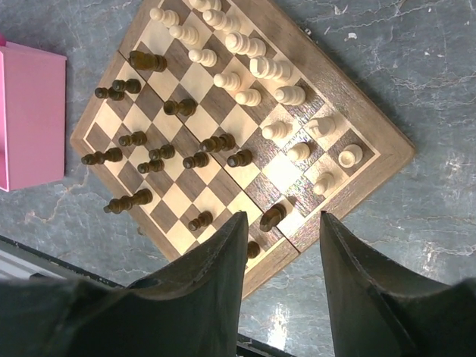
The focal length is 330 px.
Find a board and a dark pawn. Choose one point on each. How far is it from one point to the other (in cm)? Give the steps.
Board: at (223, 189), depth ≈ 33.6 cm
Dark pawn: at (202, 221), depth ≈ 34.0 cm
Offset in the image plane ≈ 4.0 cm
Depth offset = 34.0 - 33.6 = 0.4 cm
Distance = sqrt(offset in the image plane^2 + depth offset^2) = sqrt(4.0^2 + 0.4^2) = 4.0 cm
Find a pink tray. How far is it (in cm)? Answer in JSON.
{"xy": [15, 72], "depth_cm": 35.9}
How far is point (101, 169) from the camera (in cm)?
39.4
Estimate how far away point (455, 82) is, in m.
0.26
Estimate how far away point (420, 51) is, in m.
0.27
